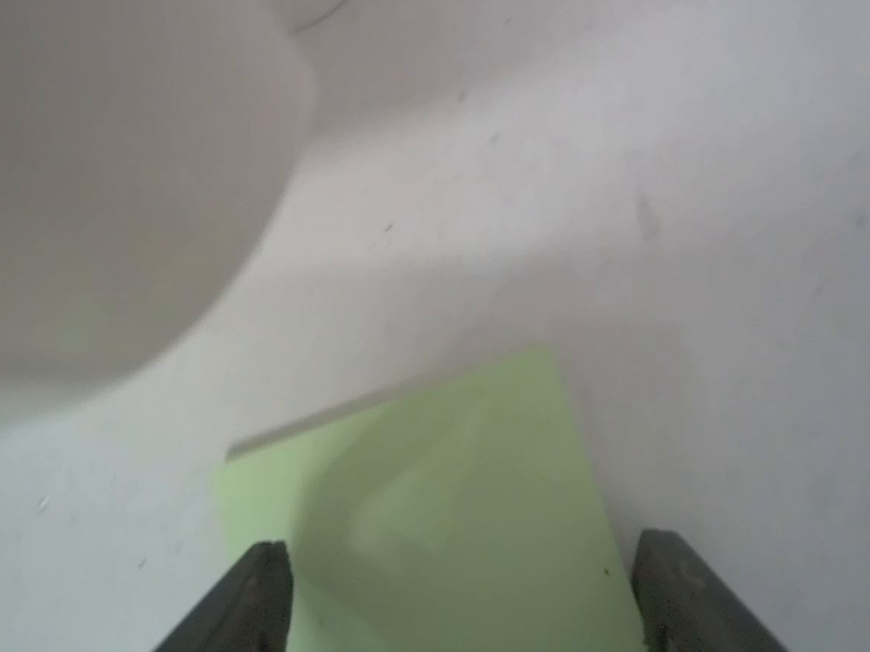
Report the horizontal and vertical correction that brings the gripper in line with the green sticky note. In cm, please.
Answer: Left: 0.1 centimetres, up: 0.5 centimetres
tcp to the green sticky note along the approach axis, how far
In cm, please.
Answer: Approximately 0.7 centimetres
